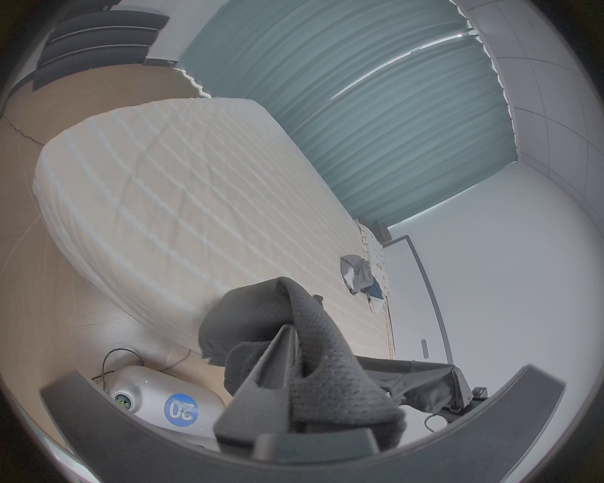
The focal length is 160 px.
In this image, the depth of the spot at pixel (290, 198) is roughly 783 millimeters.
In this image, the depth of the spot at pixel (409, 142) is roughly 1330 millimeters.
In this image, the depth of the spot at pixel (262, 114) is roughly 1024 millimeters.
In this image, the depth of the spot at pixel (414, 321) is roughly 1088 millimeters.
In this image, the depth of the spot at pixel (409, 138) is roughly 1303 millimeters.
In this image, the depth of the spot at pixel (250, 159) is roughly 650 millimeters.
